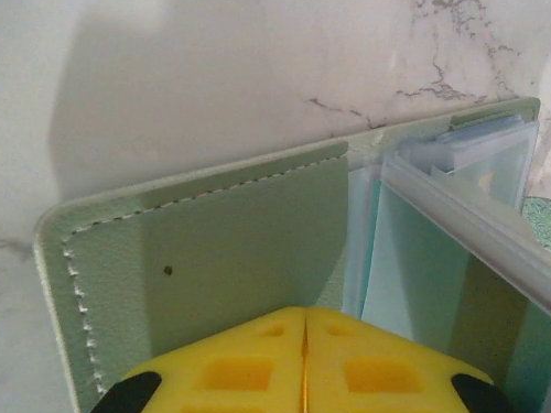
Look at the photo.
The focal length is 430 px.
- The surface at column 352, row 20 and the surface at column 393, row 399: distance?
- 6.8 cm.
- The surface at column 69, row 388 and the surface at column 355, row 7: distance?
- 8.3 cm.
- The surface at column 368, row 337 and the surface at column 433, row 125: distance?
- 6.1 cm.
- How far does the camera sit from the surface at column 393, row 399?
- 5.7 cm.
- I need to know which of the surface at column 433, row 125 and the surface at column 355, row 7 is farther from the camera.
- The surface at column 433, row 125.
- In this picture, how far from the camera is the surface at column 69, row 388?
- 6.9 cm.
- Has the surface at column 352, row 20 got more than 10 cm of space between it and the camera? Reply YES or NO.
- NO.
